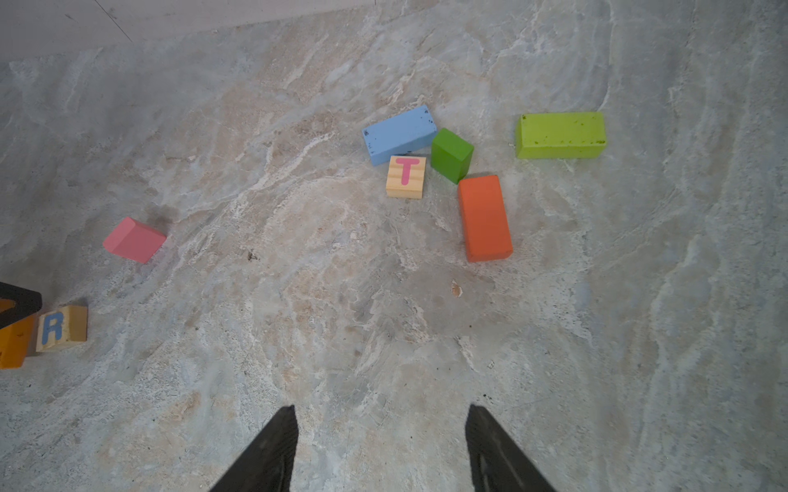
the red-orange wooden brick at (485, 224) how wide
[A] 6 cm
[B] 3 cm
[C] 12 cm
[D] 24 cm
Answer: [B] 3 cm
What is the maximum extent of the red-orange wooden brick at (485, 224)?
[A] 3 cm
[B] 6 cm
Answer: [B] 6 cm
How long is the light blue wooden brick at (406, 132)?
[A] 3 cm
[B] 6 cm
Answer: [B] 6 cm
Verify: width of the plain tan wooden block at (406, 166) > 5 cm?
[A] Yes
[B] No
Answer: [B] No
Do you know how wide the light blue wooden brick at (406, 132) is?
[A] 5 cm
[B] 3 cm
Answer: [B] 3 cm
